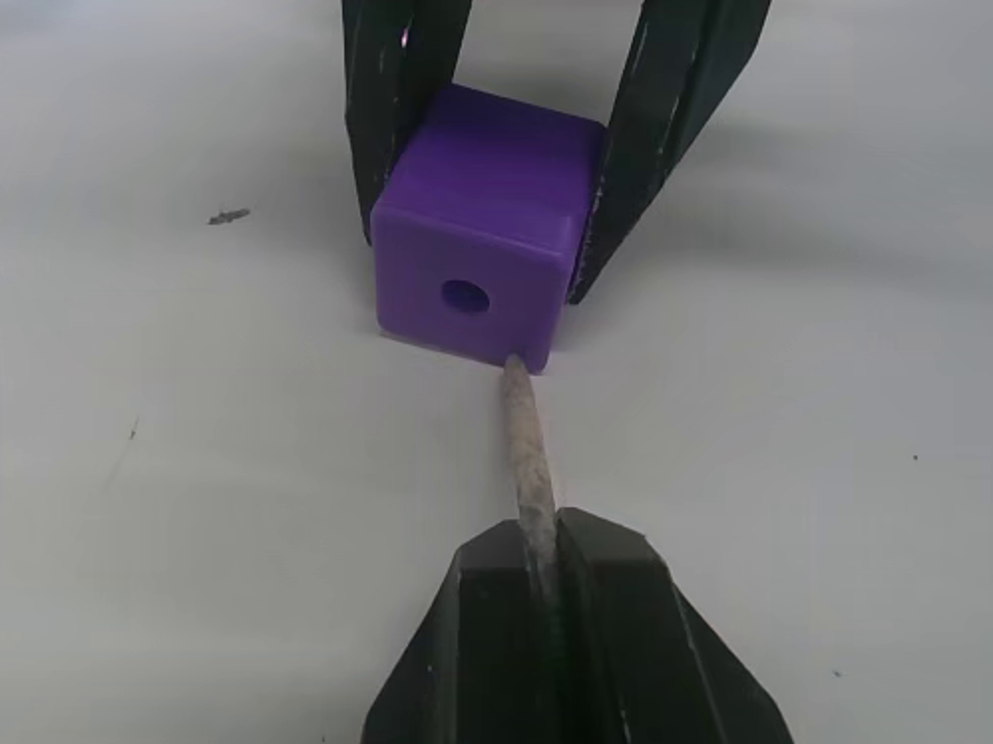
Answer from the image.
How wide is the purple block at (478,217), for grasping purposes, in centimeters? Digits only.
2.7

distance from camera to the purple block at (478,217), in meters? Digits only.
0.106

